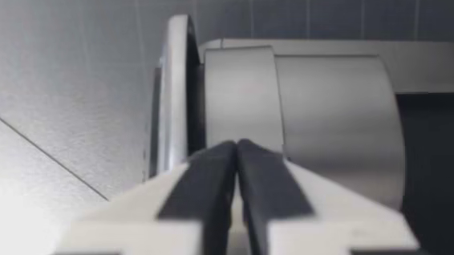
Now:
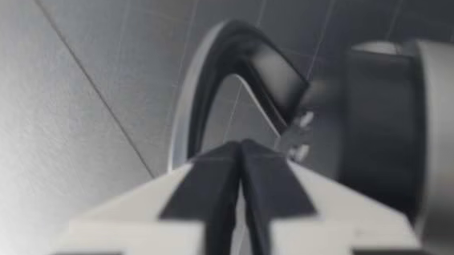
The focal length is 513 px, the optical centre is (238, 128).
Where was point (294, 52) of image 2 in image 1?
hidden
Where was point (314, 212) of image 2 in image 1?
on the gripper
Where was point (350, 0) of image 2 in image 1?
[209, 3]
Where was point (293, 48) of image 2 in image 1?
hidden
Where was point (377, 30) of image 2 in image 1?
[242, 20]
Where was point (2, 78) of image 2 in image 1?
out of view
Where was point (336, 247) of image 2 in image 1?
on the gripper
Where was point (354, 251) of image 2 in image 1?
on the gripper
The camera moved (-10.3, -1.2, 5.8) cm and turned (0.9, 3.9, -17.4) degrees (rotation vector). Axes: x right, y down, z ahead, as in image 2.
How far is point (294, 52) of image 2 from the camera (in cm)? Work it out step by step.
In image 1: hidden, so can't triangulate
Estimated depth ≈ 39.0 cm
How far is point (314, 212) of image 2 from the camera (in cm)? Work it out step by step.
In image 1: it moves with the camera, so can't triangulate
Estimated depth ≈ 7.2 cm
